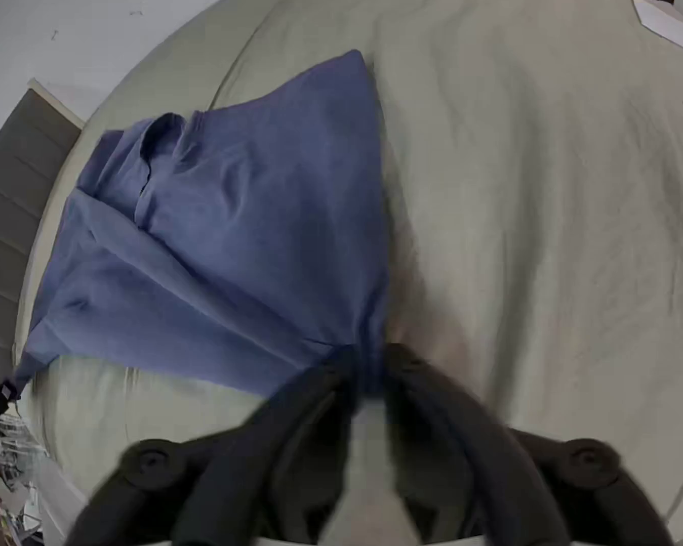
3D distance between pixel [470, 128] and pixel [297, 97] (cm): 12.3
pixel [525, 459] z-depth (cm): 4.8
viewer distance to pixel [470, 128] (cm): 12.9
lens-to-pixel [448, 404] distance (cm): 7.0
